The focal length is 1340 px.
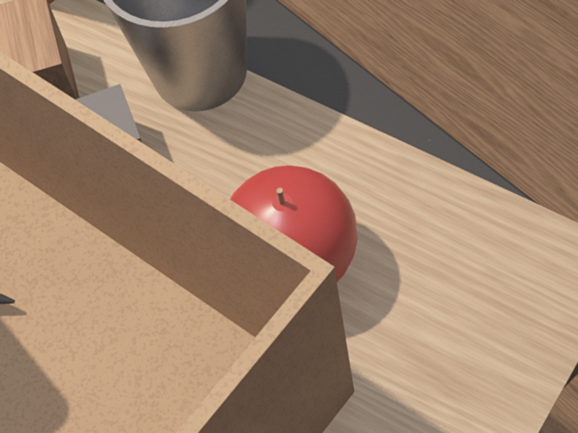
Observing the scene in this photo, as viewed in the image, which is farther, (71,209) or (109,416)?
(71,209)

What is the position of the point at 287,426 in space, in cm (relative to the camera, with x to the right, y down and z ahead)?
(-0.1, 8.3, 52.6)

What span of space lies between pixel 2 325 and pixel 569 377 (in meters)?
0.26

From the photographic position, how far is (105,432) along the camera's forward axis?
578 millimetres

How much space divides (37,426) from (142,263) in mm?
88

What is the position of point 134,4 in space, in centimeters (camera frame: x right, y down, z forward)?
(-7.3, -10.1, 63.6)

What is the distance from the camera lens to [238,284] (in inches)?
21.49

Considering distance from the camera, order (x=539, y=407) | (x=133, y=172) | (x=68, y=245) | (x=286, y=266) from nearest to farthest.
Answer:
(x=286, y=266) < (x=133, y=172) < (x=539, y=407) < (x=68, y=245)

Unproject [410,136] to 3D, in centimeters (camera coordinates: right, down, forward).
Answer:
(5.8, -3.8, 64.0)

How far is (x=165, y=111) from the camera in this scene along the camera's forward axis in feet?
2.16

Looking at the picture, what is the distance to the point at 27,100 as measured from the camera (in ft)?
1.77

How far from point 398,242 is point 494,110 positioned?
907mm

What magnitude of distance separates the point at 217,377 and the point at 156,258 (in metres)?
0.06

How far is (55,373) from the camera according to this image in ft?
1.95

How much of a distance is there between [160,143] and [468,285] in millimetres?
166

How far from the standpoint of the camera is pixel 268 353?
0.47m

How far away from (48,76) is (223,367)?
0.533 feet

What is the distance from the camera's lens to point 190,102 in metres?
0.65

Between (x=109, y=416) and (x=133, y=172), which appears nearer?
(x=133, y=172)

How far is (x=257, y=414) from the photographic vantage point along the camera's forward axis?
48.9cm

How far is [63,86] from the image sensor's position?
63.8 centimetres

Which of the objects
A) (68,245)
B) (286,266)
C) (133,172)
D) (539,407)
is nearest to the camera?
(286,266)

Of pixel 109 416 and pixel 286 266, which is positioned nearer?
pixel 286 266
